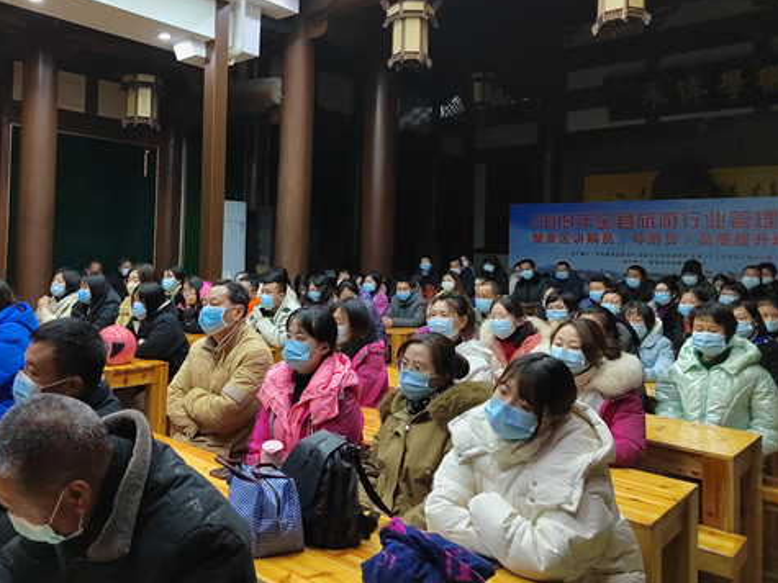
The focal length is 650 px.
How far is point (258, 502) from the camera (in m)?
1.715
